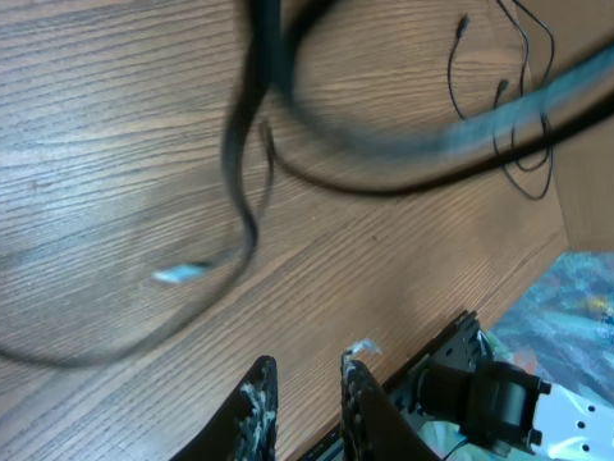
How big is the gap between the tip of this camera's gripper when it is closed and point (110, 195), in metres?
0.303

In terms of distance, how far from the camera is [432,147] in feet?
1.974

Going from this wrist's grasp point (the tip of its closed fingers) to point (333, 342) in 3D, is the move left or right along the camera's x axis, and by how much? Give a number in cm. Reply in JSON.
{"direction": "right", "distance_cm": 2.9}

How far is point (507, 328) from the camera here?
1.085 metres

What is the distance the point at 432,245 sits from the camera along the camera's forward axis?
0.589m

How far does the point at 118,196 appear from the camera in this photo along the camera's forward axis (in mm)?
347

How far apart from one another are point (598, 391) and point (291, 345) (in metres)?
0.904

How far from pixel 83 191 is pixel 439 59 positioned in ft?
1.738

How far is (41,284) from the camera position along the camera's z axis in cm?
31.2

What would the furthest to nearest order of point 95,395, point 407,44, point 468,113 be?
point 468,113 > point 407,44 > point 95,395

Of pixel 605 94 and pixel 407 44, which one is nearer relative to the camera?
pixel 407 44

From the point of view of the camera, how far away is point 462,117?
654 millimetres

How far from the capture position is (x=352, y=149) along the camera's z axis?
0.507 metres

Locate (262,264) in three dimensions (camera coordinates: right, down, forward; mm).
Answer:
(-44, 34, 424)

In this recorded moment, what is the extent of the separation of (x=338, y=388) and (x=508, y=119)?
56.8cm

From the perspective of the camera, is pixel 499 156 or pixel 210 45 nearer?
pixel 210 45

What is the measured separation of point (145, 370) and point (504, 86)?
73.0 centimetres

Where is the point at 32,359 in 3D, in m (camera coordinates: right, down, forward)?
(-0.201, 0.094, 0.306)

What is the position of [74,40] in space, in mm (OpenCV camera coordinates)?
(-185, -152, 334)

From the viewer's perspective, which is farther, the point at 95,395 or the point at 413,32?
the point at 413,32

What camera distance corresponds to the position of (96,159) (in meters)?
0.339

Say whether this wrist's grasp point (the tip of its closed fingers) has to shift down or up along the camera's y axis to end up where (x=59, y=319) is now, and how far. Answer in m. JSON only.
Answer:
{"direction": "down", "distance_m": 0.034}

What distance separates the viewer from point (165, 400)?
360 millimetres

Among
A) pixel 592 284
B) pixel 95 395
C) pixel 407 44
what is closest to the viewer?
pixel 95 395

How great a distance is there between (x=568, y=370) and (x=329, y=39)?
0.972m

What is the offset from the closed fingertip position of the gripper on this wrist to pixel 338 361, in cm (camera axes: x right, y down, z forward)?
(3.5, 11.7, 38.1)

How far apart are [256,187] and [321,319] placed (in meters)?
0.163
